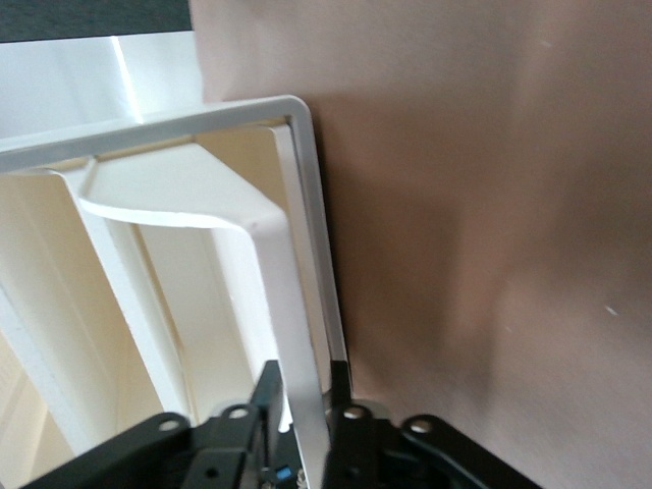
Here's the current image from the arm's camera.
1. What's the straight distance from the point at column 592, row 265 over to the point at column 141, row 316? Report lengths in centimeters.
~25.8 centimeters.
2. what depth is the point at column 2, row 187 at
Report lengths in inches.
~10.1 inches.
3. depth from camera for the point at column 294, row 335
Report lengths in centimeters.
~12.3 centimeters.
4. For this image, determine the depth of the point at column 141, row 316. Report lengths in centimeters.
~26.7 centimeters.
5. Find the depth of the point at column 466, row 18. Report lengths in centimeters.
~14.5 centimeters.
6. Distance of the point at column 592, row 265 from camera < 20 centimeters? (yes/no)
Yes.
